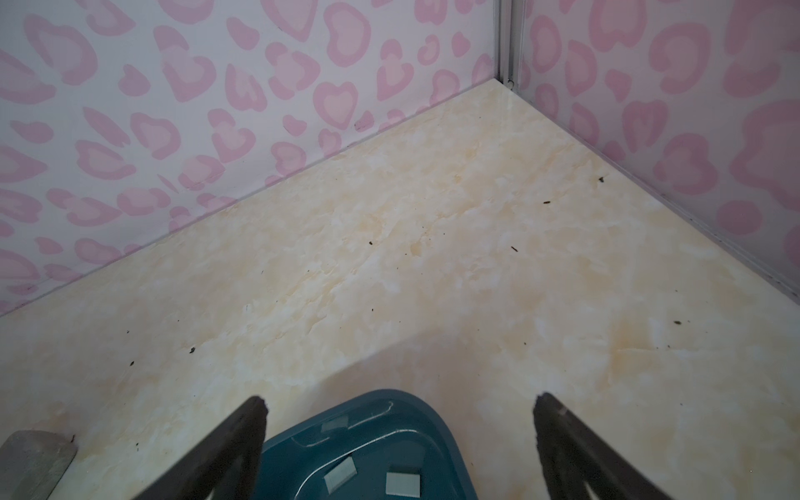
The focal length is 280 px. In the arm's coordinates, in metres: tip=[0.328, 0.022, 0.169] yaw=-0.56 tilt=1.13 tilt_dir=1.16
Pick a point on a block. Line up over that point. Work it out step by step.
Block: pixel (401, 483)
Where the gripper would land: (439, 436)
Offset right in the picture ≈ -0.041 m
Offset up in the picture ≈ -0.022 m
Picture right, in the arm's axes = (cos(yaw), sin(yaw)) = (cos(-0.56), sin(-0.56)) = (0.847, -0.531)
Picture up, in the arm's axes = (-sin(yaw), cos(yaw)) = (0.531, 0.847)
Move = offset right × picture right + offset up × picture up = -0.041 × (0.847, -0.531) + (-0.022) × (0.531, 0.847) = (-0.046, 0.003) m
New position = tip + move = (0.328, 0.022) + (-0.046, 0.003) = (0.282, 0.025) m
Distance to move = √((-0.046)² + 0.003²) = 0.046 m
Lined up before moving (within 0.02 m)? 0.046 ≥ 0.02, so no
